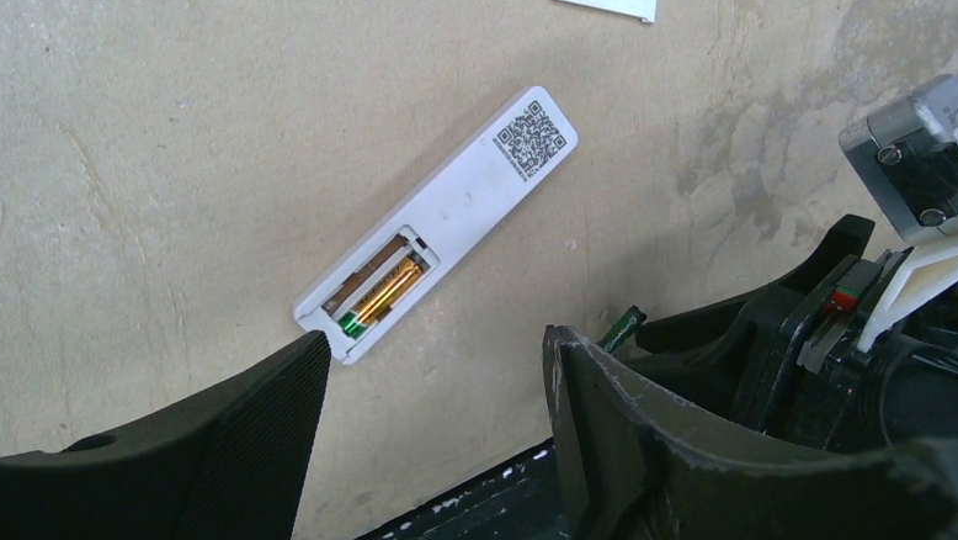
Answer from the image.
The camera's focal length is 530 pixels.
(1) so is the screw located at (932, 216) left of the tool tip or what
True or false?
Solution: false
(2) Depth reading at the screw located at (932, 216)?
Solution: 5.7 in
